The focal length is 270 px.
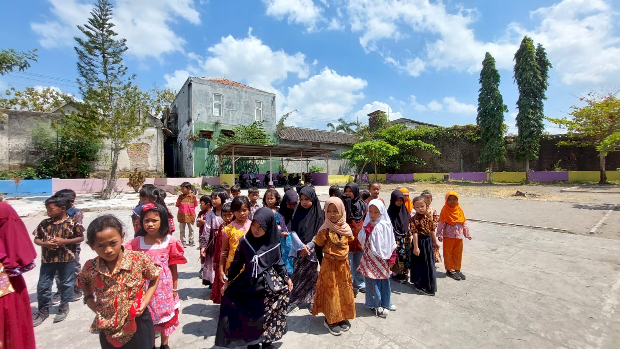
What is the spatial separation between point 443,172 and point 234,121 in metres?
19.7

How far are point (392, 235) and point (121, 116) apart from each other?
14.7m

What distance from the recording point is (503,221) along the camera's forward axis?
290 inches

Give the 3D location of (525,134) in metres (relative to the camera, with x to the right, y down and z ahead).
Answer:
(15.90, -2.93, 19.81)

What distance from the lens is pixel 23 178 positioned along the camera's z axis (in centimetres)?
1468

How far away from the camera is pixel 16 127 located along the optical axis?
15141 mm

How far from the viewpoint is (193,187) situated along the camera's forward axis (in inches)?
539

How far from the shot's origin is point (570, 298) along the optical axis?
10.4 ft

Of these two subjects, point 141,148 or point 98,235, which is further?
point 141,148

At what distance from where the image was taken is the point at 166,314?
2094mm

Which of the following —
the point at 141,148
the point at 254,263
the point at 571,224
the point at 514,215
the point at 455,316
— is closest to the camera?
the point at 254,263

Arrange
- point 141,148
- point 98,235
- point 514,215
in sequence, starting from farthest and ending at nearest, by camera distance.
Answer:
point 141,148 > point 514,215 > point 98,235

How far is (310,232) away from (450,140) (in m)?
26.1

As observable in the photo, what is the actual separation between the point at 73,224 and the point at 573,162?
28.1 meters

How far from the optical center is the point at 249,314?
84.4 inches

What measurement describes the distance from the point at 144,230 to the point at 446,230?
3730mm

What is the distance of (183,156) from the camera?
2098cm

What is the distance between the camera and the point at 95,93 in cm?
1285

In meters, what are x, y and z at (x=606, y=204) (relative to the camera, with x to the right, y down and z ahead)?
(10.89, 1.10, 9.87)

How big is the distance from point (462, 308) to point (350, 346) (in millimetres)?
1470

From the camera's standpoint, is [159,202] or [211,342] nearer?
[211,342]

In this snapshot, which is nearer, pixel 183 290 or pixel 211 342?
pixel 211 342

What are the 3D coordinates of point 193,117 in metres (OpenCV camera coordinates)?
(-8.29, -4.07, 19.11)
